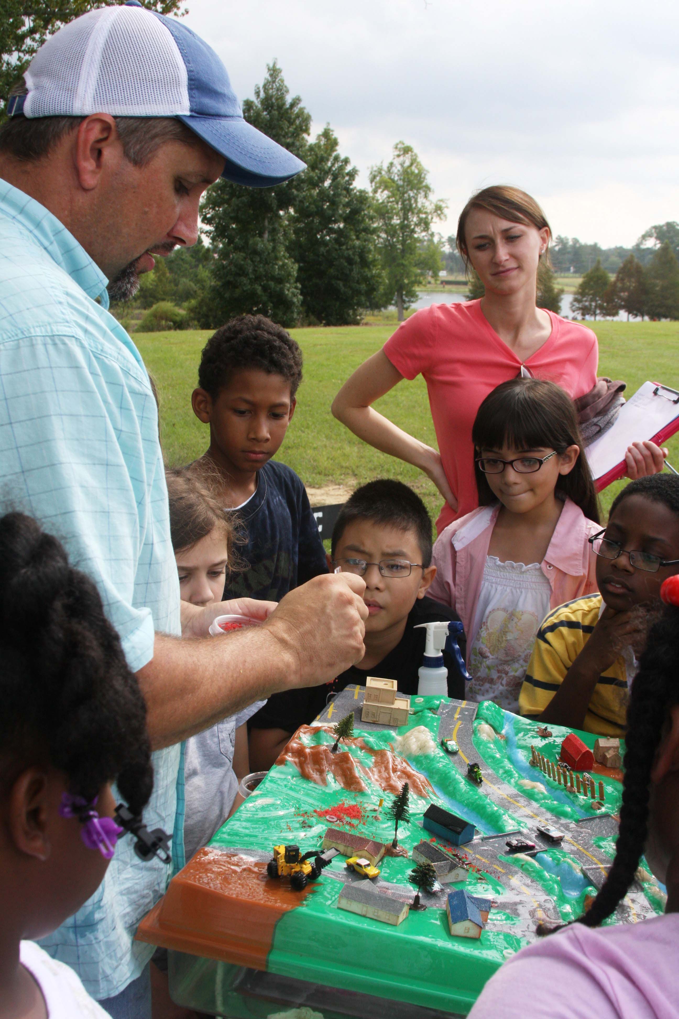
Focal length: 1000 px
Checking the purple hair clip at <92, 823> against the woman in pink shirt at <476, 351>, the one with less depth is the purple hair clip.
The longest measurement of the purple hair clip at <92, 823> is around 0.06 m.
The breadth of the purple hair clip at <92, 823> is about 0.03 m.
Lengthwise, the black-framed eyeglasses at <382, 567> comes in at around 0.14 m.
